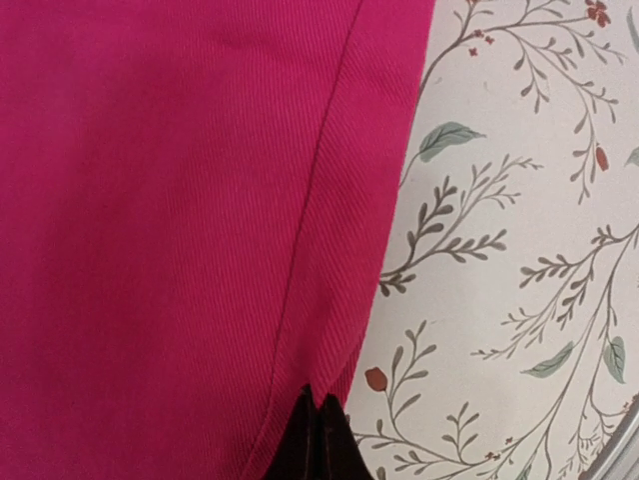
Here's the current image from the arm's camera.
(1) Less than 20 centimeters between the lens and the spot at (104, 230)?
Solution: yes
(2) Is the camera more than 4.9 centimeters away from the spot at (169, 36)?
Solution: yes
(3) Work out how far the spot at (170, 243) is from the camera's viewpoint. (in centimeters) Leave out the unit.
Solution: 11.4
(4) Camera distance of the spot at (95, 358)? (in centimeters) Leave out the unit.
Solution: 11.6
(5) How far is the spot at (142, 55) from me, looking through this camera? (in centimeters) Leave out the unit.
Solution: 11.0
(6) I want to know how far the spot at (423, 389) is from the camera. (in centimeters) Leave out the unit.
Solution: 11.9
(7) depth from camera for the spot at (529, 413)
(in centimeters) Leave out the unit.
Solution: 11.8
